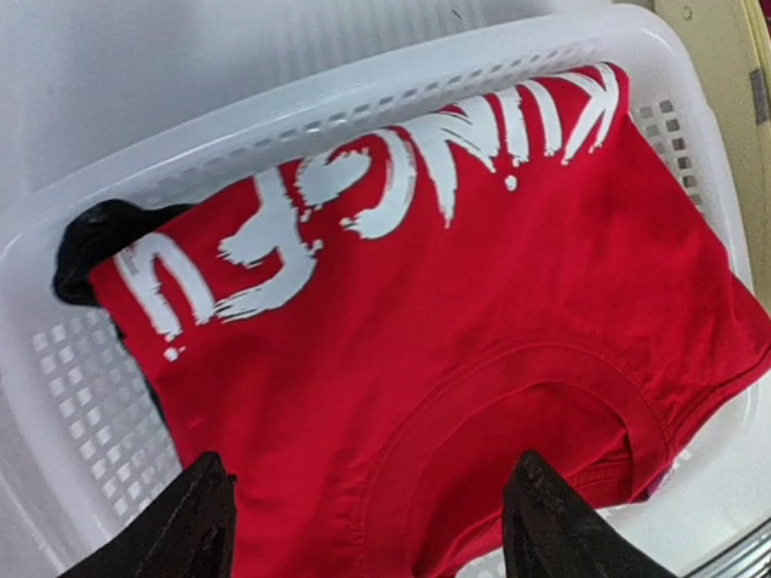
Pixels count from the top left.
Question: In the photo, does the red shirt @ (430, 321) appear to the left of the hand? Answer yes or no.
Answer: no

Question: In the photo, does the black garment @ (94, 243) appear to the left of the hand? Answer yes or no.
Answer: yes

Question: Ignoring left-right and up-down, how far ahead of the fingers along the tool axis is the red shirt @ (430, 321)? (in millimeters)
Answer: roughly 102 millimeters

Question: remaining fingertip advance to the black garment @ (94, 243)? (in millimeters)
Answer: roughly 89 millimeters

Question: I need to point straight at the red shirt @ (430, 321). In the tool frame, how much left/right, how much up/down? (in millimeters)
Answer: 24 millimeters right, 33 millimeters down

